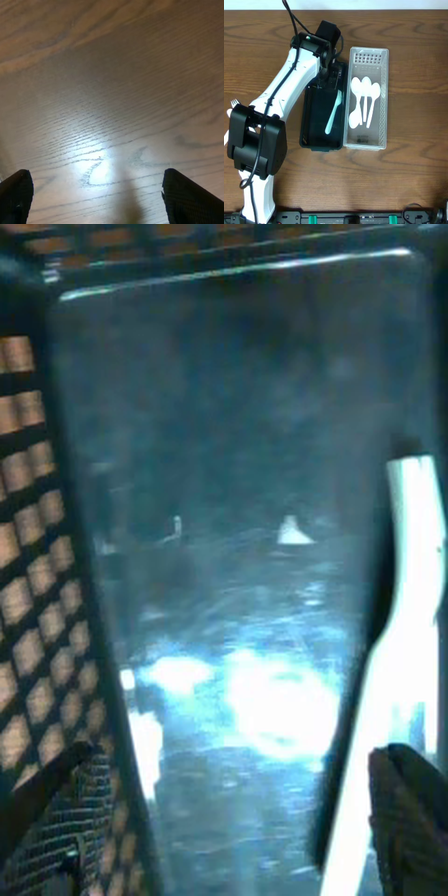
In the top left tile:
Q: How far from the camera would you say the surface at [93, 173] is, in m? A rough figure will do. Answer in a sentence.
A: The camera is separated from the surface at [93, 173] by 0.34 meters.
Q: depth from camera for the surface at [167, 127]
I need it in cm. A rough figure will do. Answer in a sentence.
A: The range from the camera to the surface at [167, 127] is 32 centimeters.
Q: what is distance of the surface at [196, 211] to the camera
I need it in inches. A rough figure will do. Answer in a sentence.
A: Seen from the camera, the surface at [196, 211] lies at a depth of 3 inches.
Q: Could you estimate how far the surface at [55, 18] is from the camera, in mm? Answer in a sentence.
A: The surface at [55, 18] appears at a camera distance of 260 millimeters.
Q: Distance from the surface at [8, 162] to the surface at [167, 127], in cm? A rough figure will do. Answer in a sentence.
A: The straight-line distance between the surface at [167, 127] and the surface at [8, 162] is 26 centimeters.
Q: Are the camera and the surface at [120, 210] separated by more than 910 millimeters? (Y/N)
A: N
